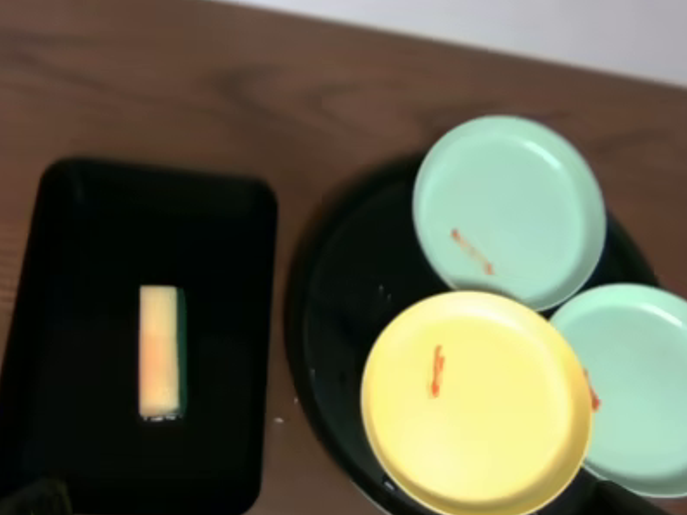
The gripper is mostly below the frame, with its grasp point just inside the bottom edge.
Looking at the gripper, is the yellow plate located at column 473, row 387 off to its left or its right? right
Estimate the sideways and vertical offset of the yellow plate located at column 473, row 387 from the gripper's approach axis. 4.8 in right and 7.5 in down
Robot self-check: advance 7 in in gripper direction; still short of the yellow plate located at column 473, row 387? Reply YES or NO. YES
